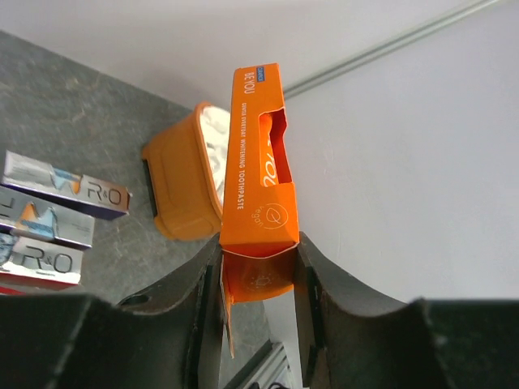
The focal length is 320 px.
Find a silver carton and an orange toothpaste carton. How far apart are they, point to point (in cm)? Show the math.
Silver carton: pixel (101, 198), depth ~ 50.2 cm
Orange toothpaste carton: pixel (260, 224), depth ~ 12.9 cm
Offset across the image ~ 25.7 cm
Depth offset = 50.2 - 12.9 = 37.3 cm
Distance = sqrt(offset across the image**2 + depth offset**2) = sqrt(25.7**2 + 37.3**2) = 45.3 cm
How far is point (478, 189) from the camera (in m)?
0.783
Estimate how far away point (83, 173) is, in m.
0.533
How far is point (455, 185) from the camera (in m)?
0.803
